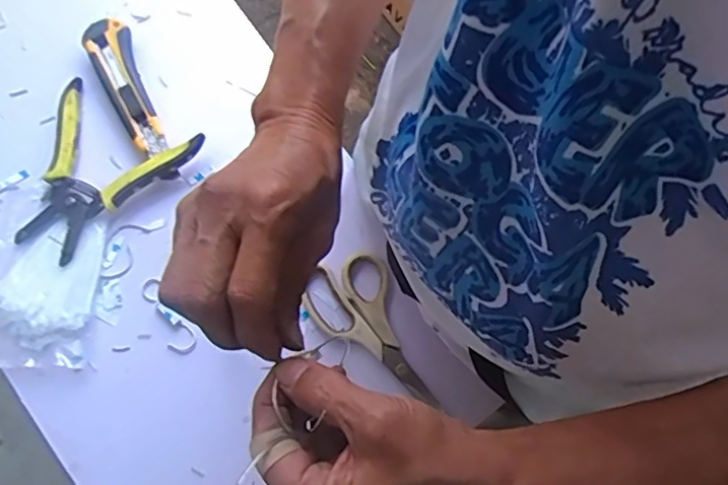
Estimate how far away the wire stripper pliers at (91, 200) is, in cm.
50.7
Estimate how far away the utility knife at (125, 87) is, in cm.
53.0
